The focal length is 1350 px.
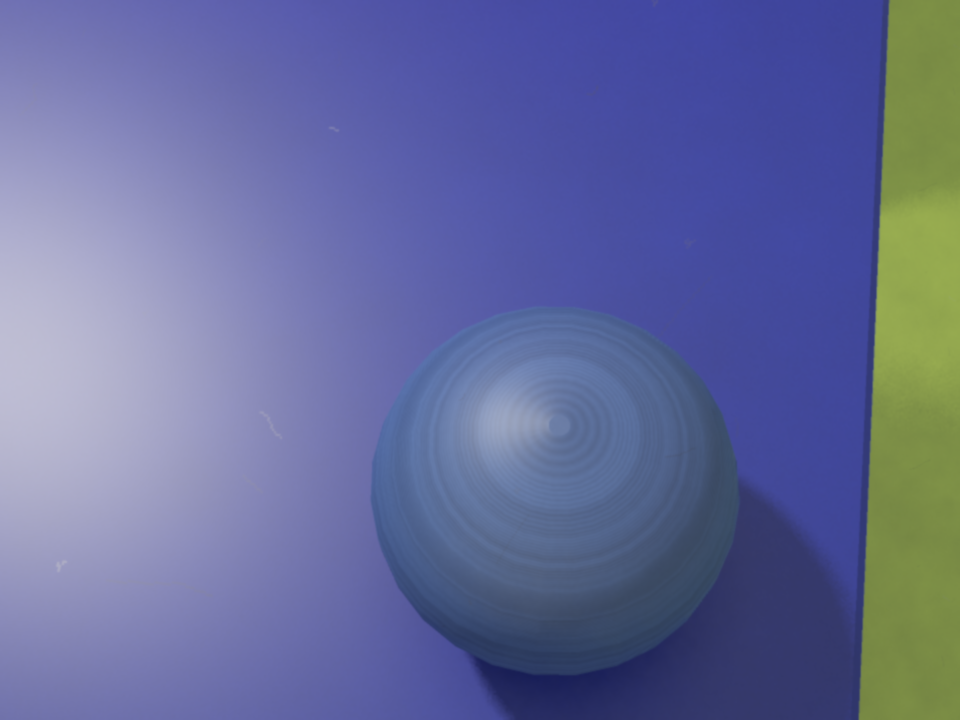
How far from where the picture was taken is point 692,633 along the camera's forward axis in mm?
270

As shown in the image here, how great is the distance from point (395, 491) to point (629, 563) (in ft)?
0.136

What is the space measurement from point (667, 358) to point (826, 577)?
7.0 centimetres

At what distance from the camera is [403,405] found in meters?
0.235

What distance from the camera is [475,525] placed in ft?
0.715

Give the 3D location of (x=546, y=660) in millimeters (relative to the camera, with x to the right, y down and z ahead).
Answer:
(11, 51, 229)

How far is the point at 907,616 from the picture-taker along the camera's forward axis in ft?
3.358

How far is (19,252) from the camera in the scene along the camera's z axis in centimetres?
30.7

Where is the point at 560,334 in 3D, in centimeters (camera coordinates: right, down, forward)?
(1.4, -0.4, 22.9)

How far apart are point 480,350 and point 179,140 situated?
0.123m

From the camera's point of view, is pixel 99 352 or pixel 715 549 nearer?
pixel 715 549

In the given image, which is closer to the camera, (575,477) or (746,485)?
(575,477)

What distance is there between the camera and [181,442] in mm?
288

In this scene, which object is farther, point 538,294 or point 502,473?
point 538,294

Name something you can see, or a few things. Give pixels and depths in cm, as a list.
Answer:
- ball (554, 490): 21.4 cm

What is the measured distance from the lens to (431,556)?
0.224 meters

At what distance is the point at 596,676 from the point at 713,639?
0.97 inches

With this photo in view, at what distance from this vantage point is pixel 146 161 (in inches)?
12.43
